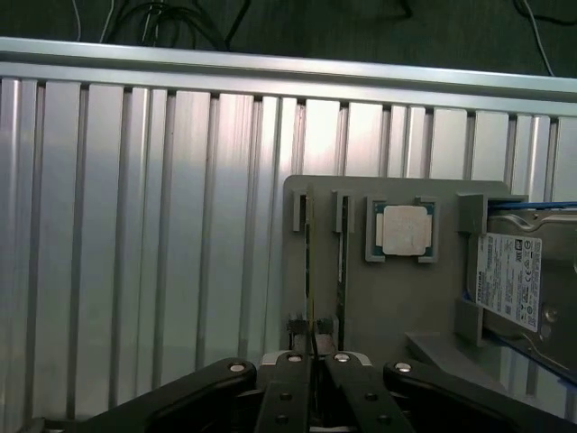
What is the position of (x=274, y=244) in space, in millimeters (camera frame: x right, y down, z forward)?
(-12, 22, 330)

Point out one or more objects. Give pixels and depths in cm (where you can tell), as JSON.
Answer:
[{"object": "ram", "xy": [312, 320]}, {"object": "processor", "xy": [402, 230], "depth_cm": 31.0}, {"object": "hard drive", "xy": [513, 279], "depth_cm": 25.4}]

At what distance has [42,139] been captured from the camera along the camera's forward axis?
32.6 cm

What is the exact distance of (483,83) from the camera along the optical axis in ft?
1.08

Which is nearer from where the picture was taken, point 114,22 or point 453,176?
point 453,176

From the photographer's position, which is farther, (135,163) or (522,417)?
(135,163)

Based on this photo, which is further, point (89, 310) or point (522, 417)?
point (89, 310)

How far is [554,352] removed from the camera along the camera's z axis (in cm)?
21.5

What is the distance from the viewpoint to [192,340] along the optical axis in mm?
331

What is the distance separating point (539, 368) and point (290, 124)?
0.34 meters

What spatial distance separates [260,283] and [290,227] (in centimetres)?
6.0

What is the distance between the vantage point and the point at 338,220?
0.989 ft

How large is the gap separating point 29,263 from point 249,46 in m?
1.04

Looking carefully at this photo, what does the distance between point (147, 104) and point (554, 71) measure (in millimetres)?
1409

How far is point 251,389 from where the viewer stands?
9.8 centimetres

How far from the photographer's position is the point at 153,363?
1.087 feet

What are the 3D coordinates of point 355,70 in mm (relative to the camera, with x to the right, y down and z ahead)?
(63, -139, 327)

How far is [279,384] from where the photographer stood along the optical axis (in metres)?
0.09
